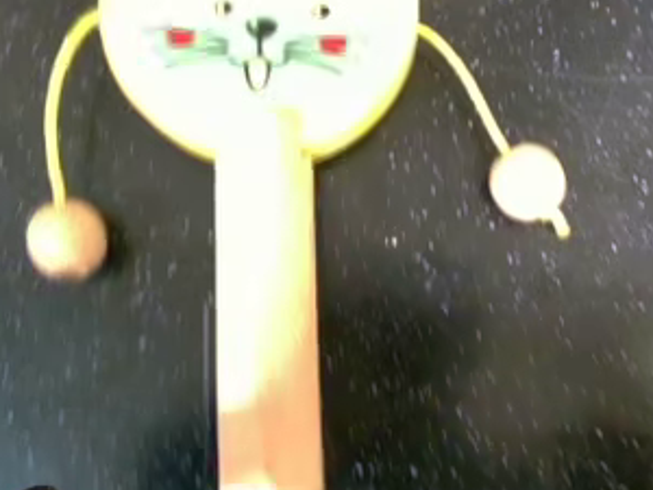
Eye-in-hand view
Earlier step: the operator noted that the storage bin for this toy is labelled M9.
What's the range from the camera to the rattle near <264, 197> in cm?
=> approximately 10.1 cm
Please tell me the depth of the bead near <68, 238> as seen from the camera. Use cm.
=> approximately 11.5 cm
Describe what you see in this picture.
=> A wooden rattle drum with an animal face, yellow cords and two round beads lies on a dark speckled surface.
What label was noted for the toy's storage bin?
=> M9
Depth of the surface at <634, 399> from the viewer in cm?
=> approximately 11.5 cm
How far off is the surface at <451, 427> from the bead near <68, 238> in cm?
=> approximately 6.8 cm
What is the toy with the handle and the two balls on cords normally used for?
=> Making a rattling sound when twisted
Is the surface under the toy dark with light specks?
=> Yes, it is.
